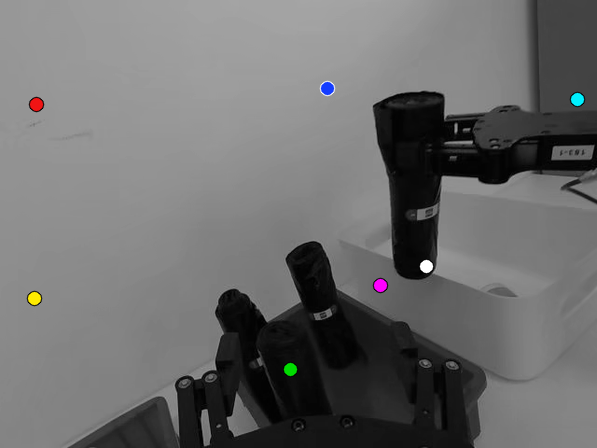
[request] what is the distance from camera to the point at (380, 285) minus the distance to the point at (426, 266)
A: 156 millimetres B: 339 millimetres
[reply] A
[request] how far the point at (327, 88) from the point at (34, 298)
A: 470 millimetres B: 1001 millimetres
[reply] A
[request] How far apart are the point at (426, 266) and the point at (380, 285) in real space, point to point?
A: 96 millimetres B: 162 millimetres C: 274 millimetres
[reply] B
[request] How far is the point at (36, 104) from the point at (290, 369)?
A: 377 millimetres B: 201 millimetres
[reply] A
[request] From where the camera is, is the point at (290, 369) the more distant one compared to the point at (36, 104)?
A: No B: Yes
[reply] A
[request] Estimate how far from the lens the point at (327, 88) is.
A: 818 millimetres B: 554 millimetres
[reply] B
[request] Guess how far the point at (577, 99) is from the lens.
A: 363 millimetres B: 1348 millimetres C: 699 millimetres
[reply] C
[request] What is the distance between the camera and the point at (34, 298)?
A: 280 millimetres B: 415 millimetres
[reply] B
